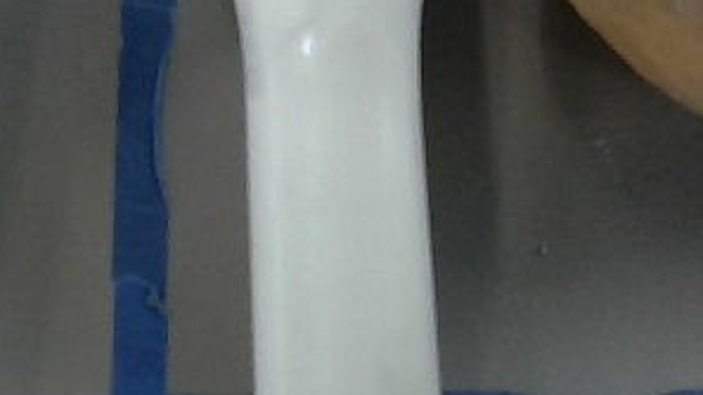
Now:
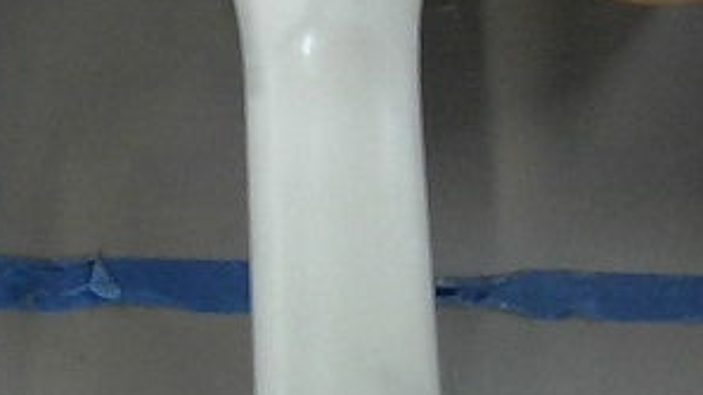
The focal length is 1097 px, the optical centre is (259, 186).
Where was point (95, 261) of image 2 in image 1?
out of view
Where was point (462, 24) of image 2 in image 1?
[614, 158]
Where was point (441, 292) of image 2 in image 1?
out of view
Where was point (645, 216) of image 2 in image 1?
out of view
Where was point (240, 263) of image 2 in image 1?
out of view
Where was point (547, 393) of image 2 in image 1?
out of view
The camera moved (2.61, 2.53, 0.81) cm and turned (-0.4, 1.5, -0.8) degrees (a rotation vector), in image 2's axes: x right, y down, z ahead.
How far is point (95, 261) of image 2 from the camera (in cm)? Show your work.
Match in image 1: out of view, so can't triangulate
Depth by eye ≈ 19.9 cm
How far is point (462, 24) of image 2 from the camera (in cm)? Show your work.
Match in image 1: (614, 158)
Lens distortion: small
Without the rotation = (614, 158) rotated by (0.4, -1.5, 0.8) degrees = (583, 155)
Shift in y = 155 - 24 = 131 px
Pixels from centre = 155 - 186 = -31 px
Depth = (focal length · move down - pixels from centre · move ahead) / shift = (1097 · 2.53 - (-31) · 0.81) / 131 = (2775.41 - (-25.11)) / 131 = 2800.52 / 131 = 21.4 cm
